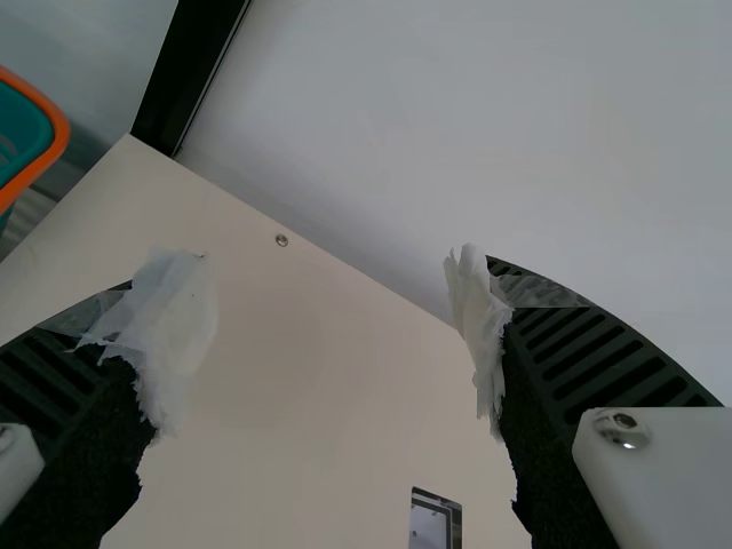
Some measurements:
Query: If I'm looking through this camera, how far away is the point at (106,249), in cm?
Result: around 34.5 cm
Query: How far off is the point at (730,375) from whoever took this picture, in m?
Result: around 0.669 m
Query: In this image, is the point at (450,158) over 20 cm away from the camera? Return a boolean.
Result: true
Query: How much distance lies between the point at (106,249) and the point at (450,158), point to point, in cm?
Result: around 32.4 cm
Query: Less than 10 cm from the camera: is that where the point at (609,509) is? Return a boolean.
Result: true
